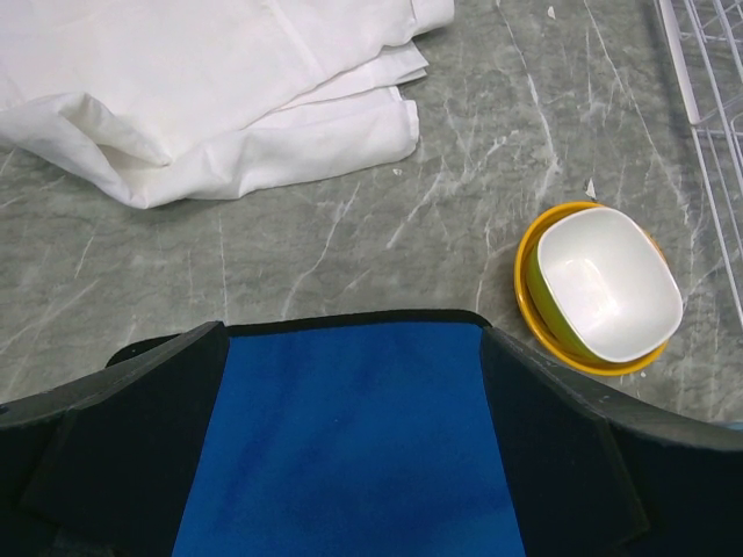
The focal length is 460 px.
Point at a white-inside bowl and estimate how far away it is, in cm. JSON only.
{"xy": [612, 287], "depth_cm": 34.5}
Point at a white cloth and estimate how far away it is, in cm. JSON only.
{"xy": [148, 98], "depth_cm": 32.8}
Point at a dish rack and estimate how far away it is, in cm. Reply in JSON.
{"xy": [702, 28], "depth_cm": 48.7}
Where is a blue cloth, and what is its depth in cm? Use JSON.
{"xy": [350, 446], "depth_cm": 30.2}
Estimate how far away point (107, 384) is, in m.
0.090
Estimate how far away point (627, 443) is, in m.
0.064
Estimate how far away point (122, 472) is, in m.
0.089
